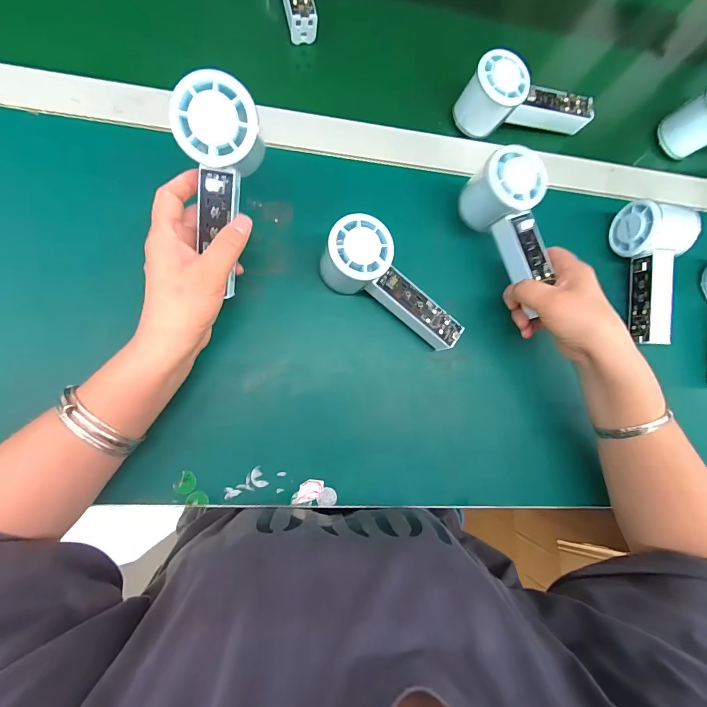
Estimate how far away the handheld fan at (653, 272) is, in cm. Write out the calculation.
Edges: (674, 205), (636, 343)
Real size: about 15.4 cm
Apparent size = sqrt((674 - 636)^2 + (343 - 205)^2) = 143 px
Focal length: about 370 px
Depth = focal length * real size / apparent size = 370 * 15.4 / 143 = 39.8 cm
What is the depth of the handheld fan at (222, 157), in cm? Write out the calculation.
Edges: (196, 70), (230, 223)
Real size: about 12.4 cm
Apparent size = sqrt((230 - 196)^2 + (223 - 70)^2) = 157 px
Depth = focal length * real size / apparent size = 370 * 12.4 / 157 = 29.2 cm
